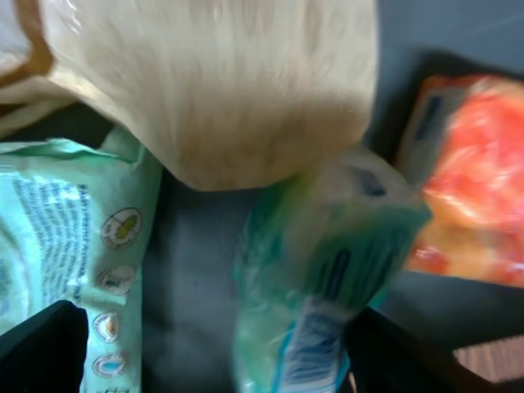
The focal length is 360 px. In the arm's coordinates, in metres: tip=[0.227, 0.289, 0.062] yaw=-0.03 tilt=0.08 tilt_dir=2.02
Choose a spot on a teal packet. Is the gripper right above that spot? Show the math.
Teal packet: at (20, 216)
Where the gripper would land: (216, 247)
Gap right in the picture ≈ -0.051 m
Gap up in the picture ≈ 0.026 m
Picture right, in the arm's axes = (cos(yaw), sin(yaw)) = (cos(-0.03), sin(-0.03)) = (1.000, -0.030)
Picture up, in the arm's axes = (-sin(yaw), cos(yaw)) = (0.030, 1.000)
Move = gap right * picture right + gap up * picture up = -0.051 * (1.000, -0.030) + 0.026 * (0.030, 1.000) = (-0.050, 0.028) m
Target = tip + move = (0.227, 0.289) + (-0.050, 0.028) = (0.177, 0.317) m
Distance to move = sqrt((-0.050)^2 + 0.028^2) = 0.057 m
Lined up (within 0.02 m)? 0.057 >= 0.02, so no
